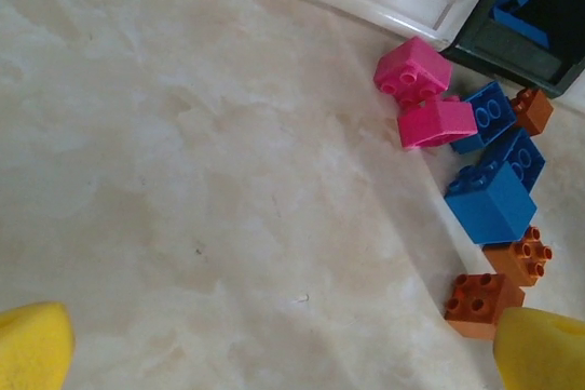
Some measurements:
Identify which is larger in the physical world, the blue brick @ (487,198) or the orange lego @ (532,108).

the blue brick

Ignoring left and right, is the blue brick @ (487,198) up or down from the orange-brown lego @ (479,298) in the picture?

up

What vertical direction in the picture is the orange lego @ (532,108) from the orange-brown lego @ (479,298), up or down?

up

